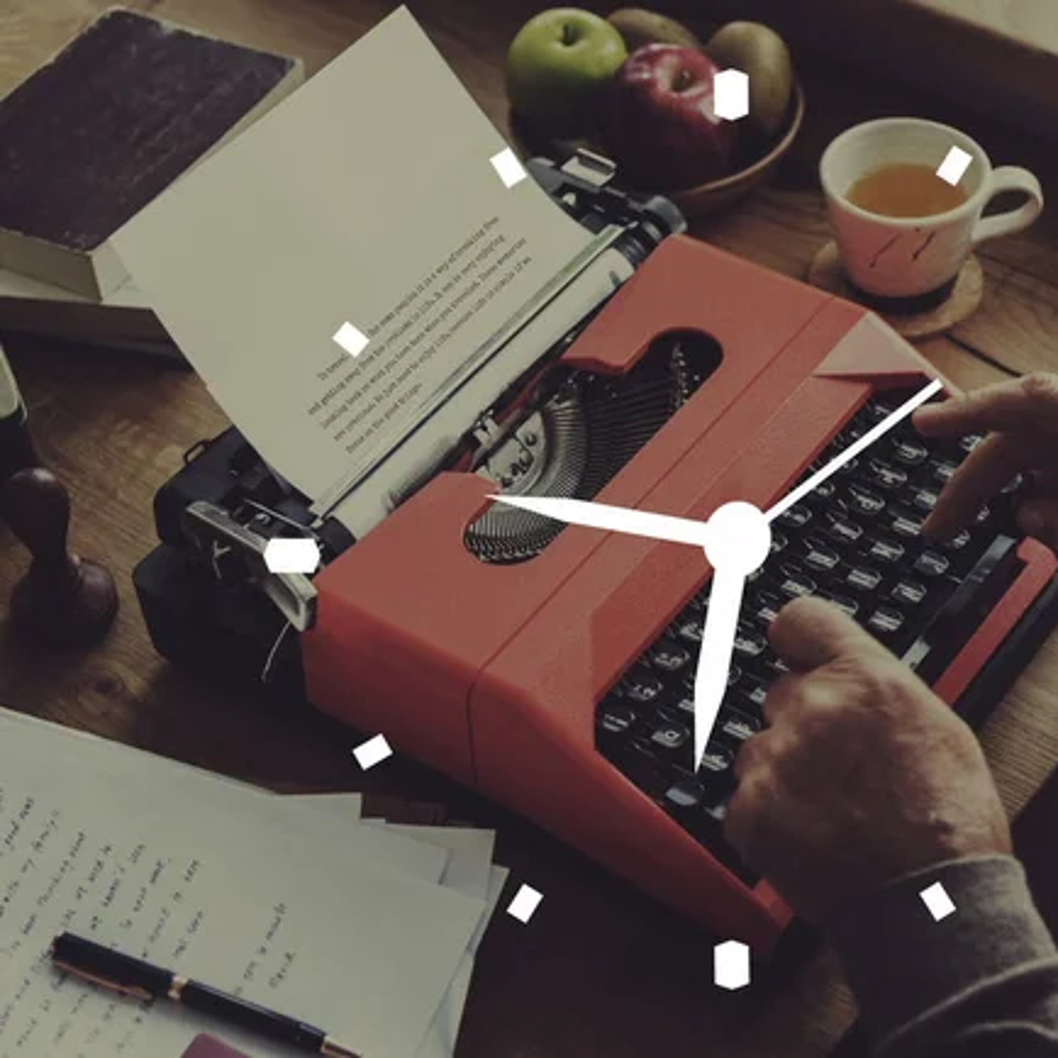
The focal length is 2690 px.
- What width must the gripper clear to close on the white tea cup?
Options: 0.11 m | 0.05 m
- 0.11 m
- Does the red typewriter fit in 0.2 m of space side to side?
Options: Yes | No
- No
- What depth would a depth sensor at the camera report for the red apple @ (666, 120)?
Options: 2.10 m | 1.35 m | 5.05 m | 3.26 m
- 1.35 m
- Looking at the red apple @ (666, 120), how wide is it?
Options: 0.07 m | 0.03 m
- 0.07 m
